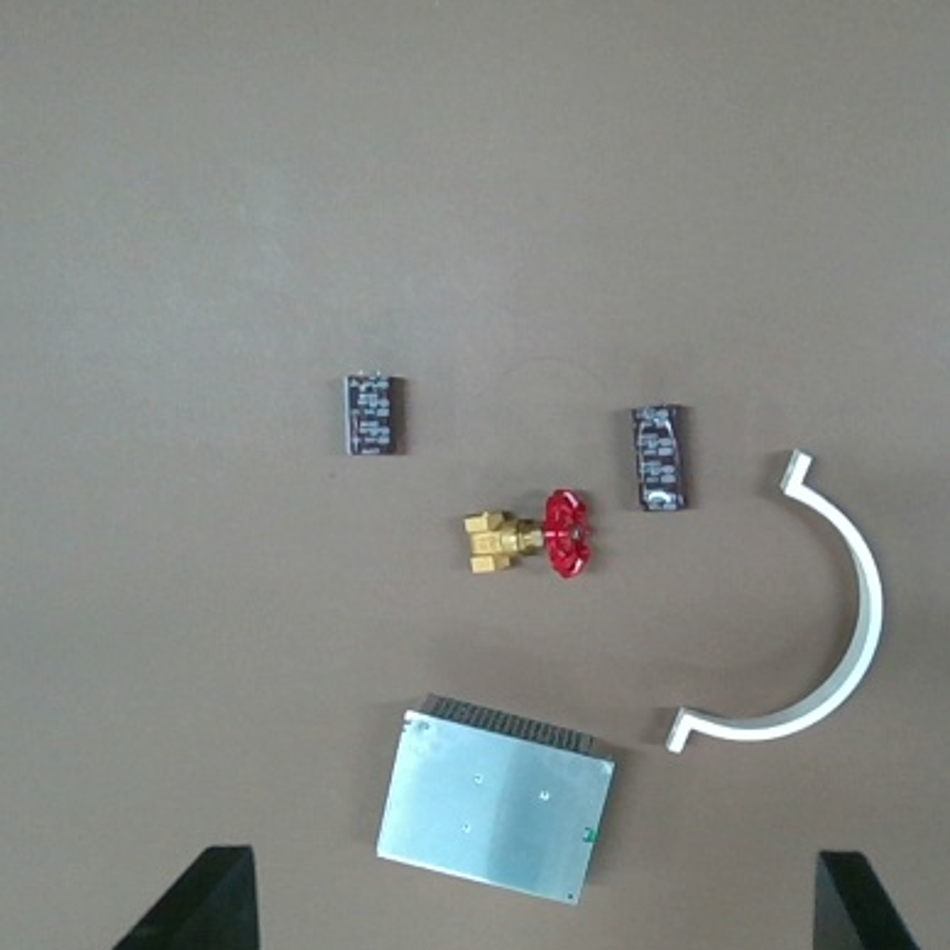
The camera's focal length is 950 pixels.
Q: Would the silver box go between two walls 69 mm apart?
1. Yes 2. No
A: 2
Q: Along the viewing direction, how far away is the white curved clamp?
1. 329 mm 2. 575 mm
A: 2
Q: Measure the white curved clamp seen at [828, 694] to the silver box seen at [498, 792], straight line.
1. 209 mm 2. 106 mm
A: 1
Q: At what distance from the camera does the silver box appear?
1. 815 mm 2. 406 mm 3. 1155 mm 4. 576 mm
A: 4
